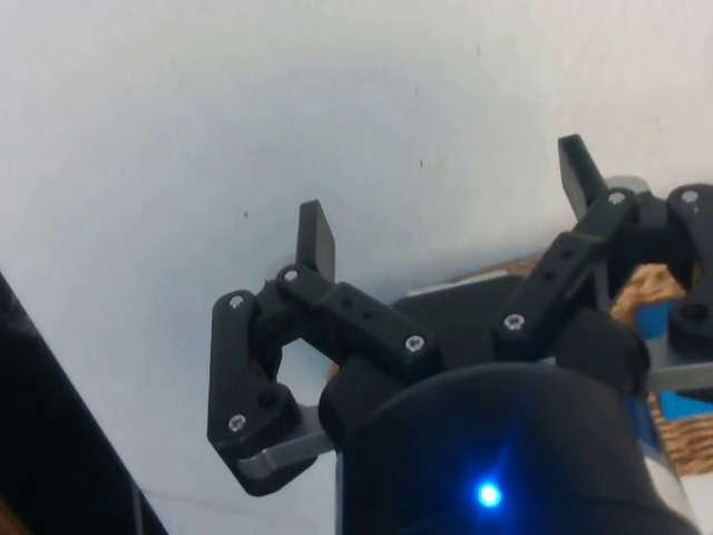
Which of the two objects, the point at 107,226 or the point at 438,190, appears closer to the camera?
the point at 438,190

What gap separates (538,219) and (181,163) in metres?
0.214

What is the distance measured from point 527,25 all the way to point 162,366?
0.350m

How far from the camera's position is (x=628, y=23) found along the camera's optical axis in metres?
0.330

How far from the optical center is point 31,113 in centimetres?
38.8

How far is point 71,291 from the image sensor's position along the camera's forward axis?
473 mm

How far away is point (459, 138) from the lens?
14.79 inches

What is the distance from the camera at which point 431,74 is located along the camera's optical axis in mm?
353

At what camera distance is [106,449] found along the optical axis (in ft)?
1.965

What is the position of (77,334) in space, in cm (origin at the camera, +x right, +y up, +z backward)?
(-20.6, -4.1, -50.0)

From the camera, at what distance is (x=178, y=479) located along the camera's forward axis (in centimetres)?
60.8

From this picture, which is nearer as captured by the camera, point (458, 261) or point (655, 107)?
point (655, 107)

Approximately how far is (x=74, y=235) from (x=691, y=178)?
37.5 cm

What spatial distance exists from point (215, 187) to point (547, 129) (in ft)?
0.638

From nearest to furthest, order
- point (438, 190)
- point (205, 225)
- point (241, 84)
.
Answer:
point (241, 84), point (438, 190), point (205, 225)

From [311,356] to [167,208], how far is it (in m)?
0.149

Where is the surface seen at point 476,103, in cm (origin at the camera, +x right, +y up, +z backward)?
(6.2, 9.4, -36.2)

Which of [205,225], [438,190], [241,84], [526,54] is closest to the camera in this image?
[526,54]

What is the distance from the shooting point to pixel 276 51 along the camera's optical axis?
13.90 inches

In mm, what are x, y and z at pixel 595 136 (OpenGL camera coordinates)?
(128, 77, -368)

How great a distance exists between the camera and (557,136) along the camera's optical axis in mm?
370

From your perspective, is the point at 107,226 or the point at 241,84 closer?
the point at 241,84

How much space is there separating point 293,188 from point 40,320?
0.226 metres
